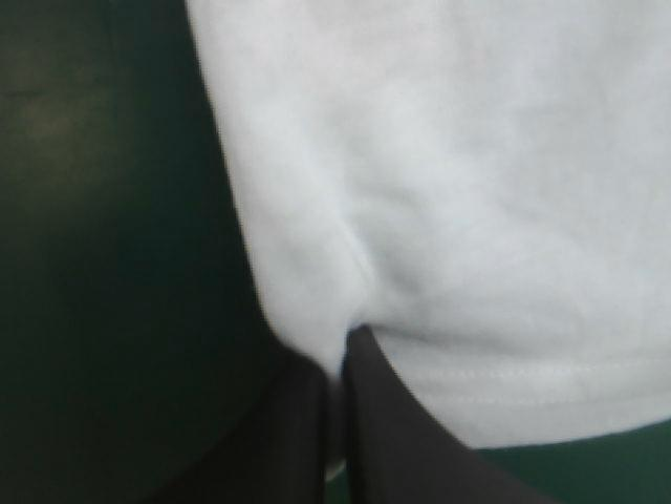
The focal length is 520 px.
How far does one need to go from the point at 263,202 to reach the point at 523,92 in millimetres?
58

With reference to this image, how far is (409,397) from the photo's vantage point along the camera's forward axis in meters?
0.085

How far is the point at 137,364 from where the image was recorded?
11.6cm

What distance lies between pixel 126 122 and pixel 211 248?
2.9cm

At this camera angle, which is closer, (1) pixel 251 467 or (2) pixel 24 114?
(1) pixel 251 467

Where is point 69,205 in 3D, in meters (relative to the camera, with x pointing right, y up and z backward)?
(-0.051, 0.004, -0.101)

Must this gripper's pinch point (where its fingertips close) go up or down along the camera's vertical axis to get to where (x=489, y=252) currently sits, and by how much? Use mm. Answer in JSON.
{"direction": "up", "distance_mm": 26}

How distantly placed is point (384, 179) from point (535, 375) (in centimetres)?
6.3

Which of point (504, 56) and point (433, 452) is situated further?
point (504, 56)

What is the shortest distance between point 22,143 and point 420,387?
9.9 centimetres

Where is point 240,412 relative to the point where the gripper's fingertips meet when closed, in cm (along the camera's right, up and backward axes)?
(-2.3, -1.3, -0.4)

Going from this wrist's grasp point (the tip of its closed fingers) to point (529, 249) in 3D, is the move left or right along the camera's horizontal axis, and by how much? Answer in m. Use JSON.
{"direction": "right", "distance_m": 0.043}

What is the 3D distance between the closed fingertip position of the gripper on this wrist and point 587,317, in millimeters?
60

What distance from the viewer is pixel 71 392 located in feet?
0.385

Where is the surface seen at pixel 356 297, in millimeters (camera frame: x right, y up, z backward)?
(6, -16, -113)

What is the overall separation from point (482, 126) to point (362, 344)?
0.169 ft

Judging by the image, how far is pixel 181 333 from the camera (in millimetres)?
114

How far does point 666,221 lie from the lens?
4.73 inches

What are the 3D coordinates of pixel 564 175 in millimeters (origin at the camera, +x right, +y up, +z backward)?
(51, 11, -115)

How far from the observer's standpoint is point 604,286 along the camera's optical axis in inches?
4.80

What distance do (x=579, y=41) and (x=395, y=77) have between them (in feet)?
0.127

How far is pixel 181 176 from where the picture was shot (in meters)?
0.101

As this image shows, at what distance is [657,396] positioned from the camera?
0.132 metres

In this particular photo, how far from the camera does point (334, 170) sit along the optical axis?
10.7 cm

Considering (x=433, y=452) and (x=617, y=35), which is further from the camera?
(x=617, y=35)
